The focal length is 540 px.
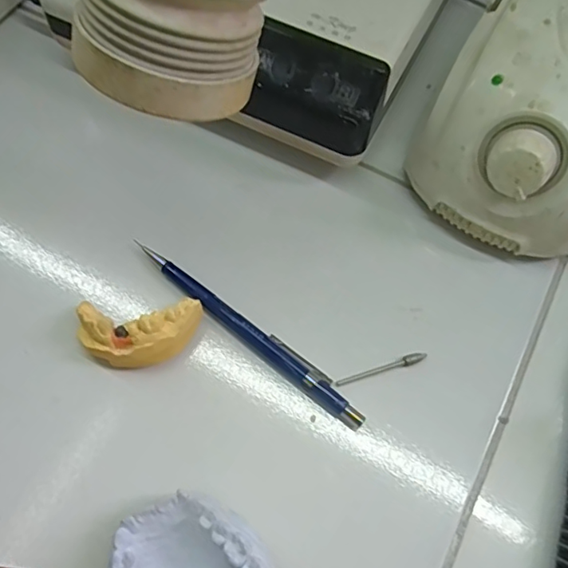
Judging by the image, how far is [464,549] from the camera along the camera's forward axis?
8.97 inches

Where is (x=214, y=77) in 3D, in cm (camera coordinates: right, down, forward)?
(-2.2, -6.6, 17.3)

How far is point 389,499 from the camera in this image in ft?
0.78

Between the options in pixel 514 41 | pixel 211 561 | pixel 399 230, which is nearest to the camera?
pixel 211 561

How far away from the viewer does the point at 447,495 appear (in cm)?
23.8

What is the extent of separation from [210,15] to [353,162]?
137 millimetres

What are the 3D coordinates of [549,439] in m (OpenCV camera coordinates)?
(0.120, 0.070, 0.245)

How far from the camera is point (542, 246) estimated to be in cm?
26.7

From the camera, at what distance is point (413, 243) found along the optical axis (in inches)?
11.23

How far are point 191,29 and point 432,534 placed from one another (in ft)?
0.71

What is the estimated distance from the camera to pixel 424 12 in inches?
10.45

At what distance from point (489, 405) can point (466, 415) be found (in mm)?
12

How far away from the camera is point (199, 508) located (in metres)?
0.21

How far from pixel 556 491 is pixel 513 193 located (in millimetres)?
131

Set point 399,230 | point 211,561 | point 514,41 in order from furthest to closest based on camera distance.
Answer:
point 399,230 > point 514,41 > point 211,561

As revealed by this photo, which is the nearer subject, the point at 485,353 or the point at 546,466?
the point at 546,466

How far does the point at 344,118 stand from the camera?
0.839ft

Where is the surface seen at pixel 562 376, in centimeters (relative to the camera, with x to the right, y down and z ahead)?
(13.3, 4.4, 25.8)

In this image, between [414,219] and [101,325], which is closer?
[101,325]

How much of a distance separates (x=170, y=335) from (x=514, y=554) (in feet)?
0.57

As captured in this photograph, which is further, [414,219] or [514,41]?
[414,219]

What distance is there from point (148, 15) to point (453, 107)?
156 millimetres

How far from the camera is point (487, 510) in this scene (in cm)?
23.4
